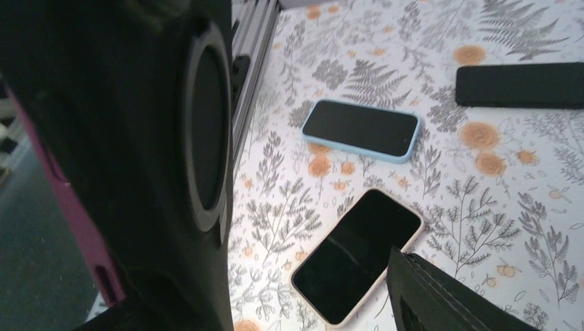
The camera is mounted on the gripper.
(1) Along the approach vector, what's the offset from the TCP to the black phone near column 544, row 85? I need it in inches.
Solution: Roughly 12.0 inches.
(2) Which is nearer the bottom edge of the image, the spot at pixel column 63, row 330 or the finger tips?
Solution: The spot at pixel column 63, row 330 is nearer the bottom of the image than the finger tips.
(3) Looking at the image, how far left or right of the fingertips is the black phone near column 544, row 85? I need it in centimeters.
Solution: 29.9 centimeters right to line up with the black phone near column 544, row 85.
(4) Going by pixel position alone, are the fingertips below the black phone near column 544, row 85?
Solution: Yes.
